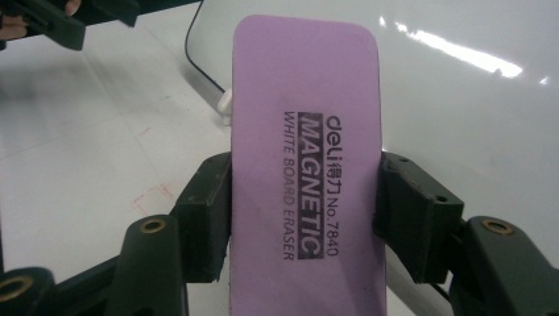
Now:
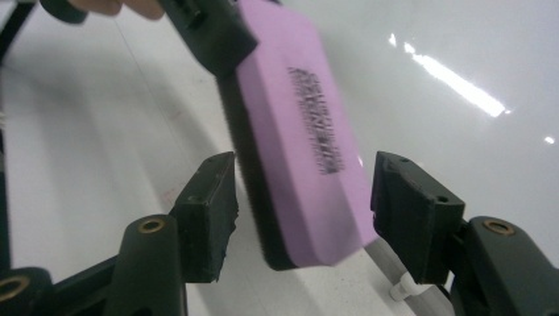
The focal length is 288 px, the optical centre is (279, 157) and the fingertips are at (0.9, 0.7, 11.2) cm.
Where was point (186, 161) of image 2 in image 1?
[155, 170]
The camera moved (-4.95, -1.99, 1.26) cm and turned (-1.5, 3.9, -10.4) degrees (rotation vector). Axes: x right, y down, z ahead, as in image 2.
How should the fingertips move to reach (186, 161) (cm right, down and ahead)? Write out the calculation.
In image 1: (155, 170)
Lens distortion: small
With the camera's turn undone = (155, 170) rotated by (1.5, -3.9, 10.4) degrees = (131, 138)
Shift in x = 131 − 186 = -55 px
Pixels from centre = 131 − 279 = -148 px
Depth = (focal length × move right − pixels from centre × move ahead) ÷ shift = (288 × (-4.95) − (-148) × 1.26) ÷ (-55) = (-1425.6 − (-186.48)) ÷ (-55) = -1239.12 ÷ (-55) = 22.5 cm
Right of the camera = (x − centre x) × depth ÷ focal length = (186 − 279) × 22.5 ÷ 288 = -7.3 cm
Down from the camera = (y − centre y) × depth ÷ focal length = (161 − 157) × 22.5 ÷ 288 = 0.3 cm
From the fingertips = (right, down, depth) − fingertips = (-7.3, 0.3, 22.5) − (0.9, 0.7, 11.2) = (-8.2, -0.4, 11.3) cm
Would the fingertips close on that exact spot? no
